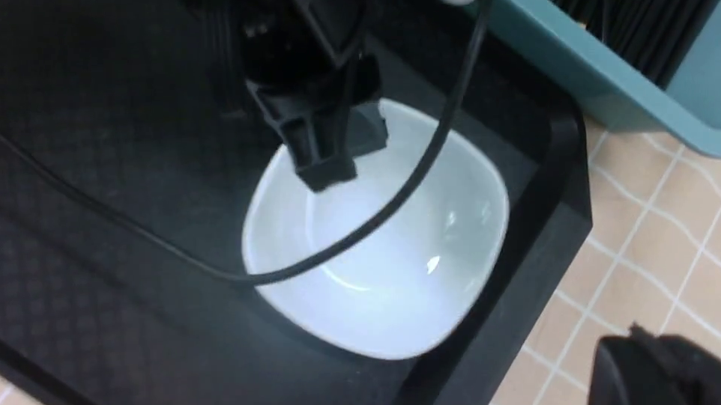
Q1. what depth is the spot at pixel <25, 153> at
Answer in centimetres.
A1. 35.7 cm

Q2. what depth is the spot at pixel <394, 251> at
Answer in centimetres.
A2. 38.0 cm

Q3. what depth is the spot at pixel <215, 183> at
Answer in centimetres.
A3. 37.5 cm

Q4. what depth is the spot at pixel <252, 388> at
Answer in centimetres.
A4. 36.2 cm

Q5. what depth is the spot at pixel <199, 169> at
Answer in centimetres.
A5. 37.5 cm

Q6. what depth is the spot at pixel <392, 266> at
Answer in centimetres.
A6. 37.9 cm

